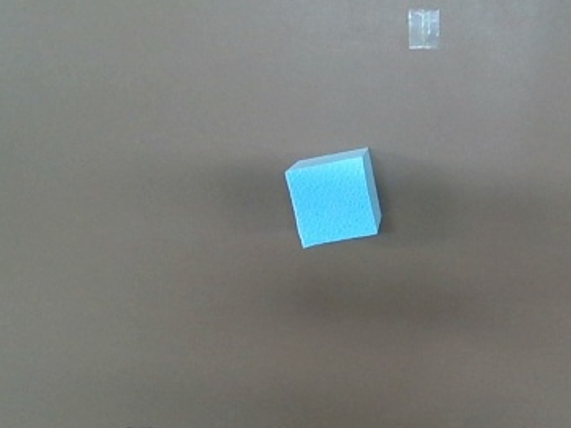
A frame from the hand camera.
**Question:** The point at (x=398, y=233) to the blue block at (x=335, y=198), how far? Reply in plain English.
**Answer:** Around 3.4 inches, point to point.

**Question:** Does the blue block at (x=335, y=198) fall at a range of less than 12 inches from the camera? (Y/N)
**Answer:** N

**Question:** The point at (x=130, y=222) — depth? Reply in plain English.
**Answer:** 21.9 inches from the camera.

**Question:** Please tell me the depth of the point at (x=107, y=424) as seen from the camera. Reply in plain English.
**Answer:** I'd estimate 24.0 inches.

